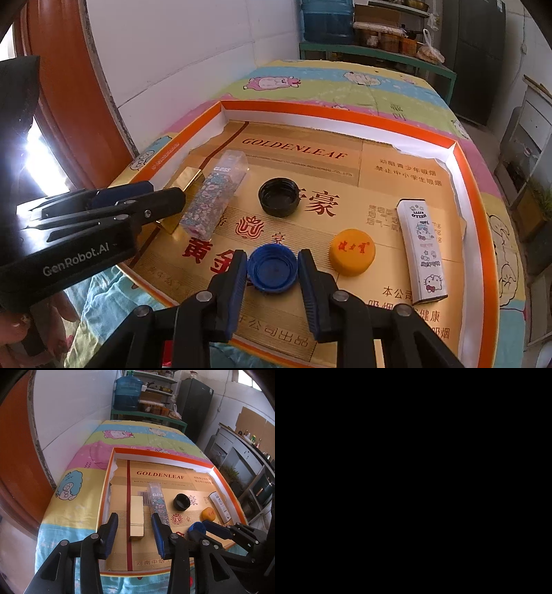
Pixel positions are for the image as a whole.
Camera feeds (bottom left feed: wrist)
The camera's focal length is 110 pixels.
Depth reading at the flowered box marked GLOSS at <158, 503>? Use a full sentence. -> The image puts the flowered box marked GLOSS at <158, 503> at a depth of 0.15 m.
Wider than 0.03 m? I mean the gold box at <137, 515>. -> nope
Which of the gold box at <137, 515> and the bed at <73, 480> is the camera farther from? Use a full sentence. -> Of the gold box at <137, 515> and the bed at <73, 480>, the more remote from the camera is the bed.
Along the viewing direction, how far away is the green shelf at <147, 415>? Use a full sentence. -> From the look of it, the green shelf at <147, 415> is 0.87 m from the camera.
